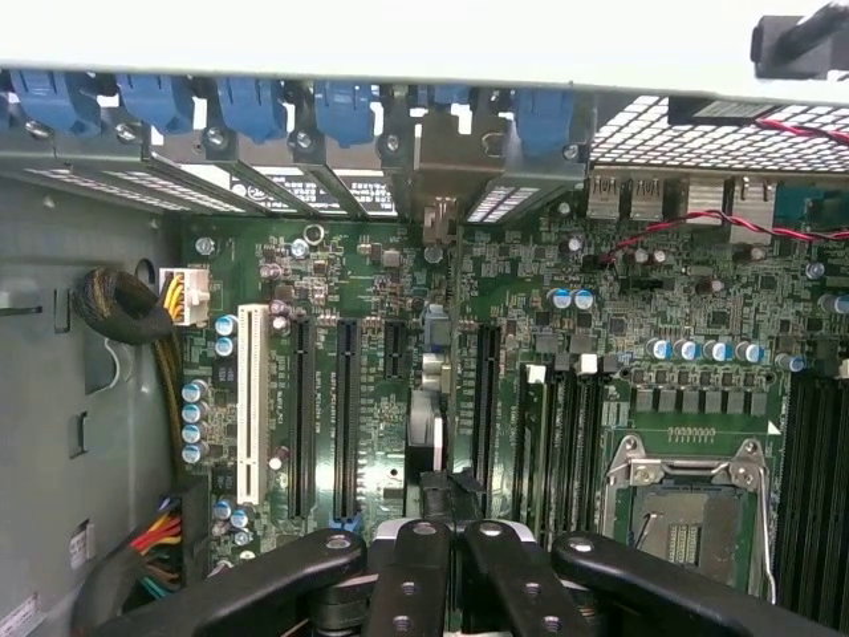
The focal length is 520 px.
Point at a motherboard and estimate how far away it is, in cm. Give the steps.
Position in the image: (605, 374)
Edges: (184, 372), (788, 408)
Apparent size = sqrt((788 - 184)^2 + (408 - 372)^2) = 605 px
True size: about 27.4 cm
Distance = focal length * true size / apparent size = 520 * 27.4 / 605 = 23.6 cm
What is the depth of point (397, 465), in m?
0.236
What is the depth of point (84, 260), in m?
0.173
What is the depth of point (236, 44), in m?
0.077
